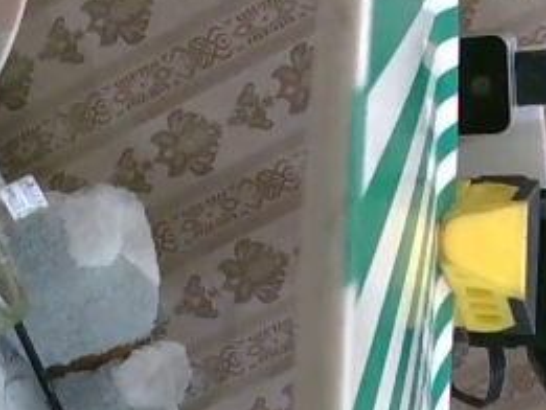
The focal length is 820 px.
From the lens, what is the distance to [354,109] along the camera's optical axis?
6.5 centimetres

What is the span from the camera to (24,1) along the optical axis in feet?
1.055

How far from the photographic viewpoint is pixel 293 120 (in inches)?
30.88

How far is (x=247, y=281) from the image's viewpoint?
31.69 inches

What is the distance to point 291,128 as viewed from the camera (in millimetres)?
785

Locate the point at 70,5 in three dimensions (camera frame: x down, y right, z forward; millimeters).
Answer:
(-191, -194, 799)

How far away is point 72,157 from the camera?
0.814m

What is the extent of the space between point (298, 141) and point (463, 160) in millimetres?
454

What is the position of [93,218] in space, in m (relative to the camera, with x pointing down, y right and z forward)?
(0.011, -0.131, 0.601)

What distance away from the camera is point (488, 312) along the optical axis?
28.7cm

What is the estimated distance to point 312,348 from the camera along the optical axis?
62mm

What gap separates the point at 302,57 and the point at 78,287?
32.0 centimetres

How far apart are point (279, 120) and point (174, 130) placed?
10.2cm

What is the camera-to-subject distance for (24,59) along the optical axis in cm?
81.0

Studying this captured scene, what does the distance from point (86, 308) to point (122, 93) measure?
27.3 centimetres

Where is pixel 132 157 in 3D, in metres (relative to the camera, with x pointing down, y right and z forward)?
(-0.045, -0.137, 0.806)
